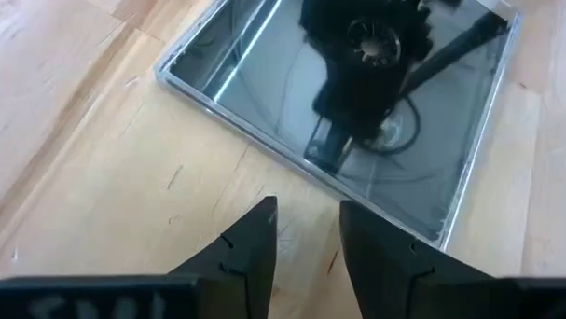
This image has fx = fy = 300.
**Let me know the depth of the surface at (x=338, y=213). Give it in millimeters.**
About 123 mm.

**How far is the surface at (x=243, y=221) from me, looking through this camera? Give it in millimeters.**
85 mm or so.

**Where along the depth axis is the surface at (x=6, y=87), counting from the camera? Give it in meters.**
Roughly 0.106 m from the viewpoint.

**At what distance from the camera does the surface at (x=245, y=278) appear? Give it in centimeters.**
Roughly 5.9 cm.

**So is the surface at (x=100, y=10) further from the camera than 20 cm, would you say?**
No.

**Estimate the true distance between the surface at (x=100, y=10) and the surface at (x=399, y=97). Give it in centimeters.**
It comes to 13.4 cm.

